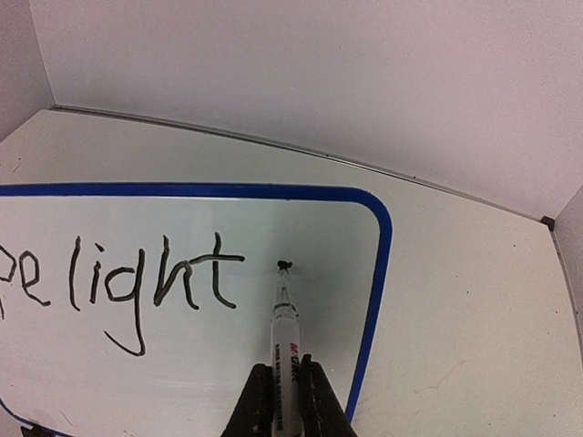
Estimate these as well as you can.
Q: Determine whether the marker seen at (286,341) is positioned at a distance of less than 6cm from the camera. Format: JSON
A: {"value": false}
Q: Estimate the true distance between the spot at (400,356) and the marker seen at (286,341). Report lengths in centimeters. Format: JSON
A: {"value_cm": 23.9}
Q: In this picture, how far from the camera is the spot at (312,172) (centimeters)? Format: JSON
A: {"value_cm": 46.9}
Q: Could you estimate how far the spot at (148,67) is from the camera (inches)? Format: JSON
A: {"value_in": 19.5}
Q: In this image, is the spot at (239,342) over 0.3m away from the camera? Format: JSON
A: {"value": false}
